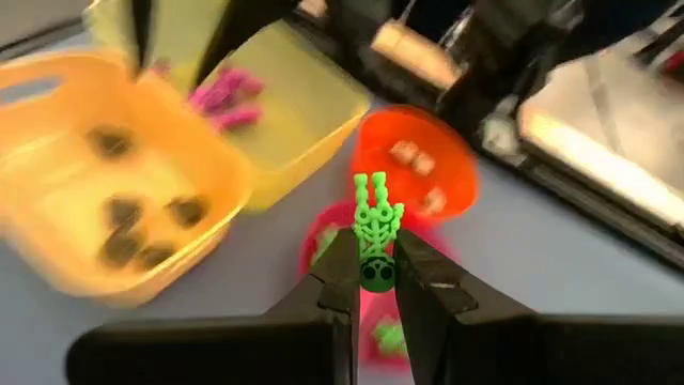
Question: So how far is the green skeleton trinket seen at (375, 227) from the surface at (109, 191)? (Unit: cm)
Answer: 20.7

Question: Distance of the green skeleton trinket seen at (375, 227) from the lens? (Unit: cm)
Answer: 10.3

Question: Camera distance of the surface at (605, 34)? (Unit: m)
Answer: 0.306

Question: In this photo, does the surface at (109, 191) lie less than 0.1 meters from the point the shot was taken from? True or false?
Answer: false

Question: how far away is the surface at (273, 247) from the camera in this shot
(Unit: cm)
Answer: 25.4

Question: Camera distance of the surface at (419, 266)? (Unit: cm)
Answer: 7.8

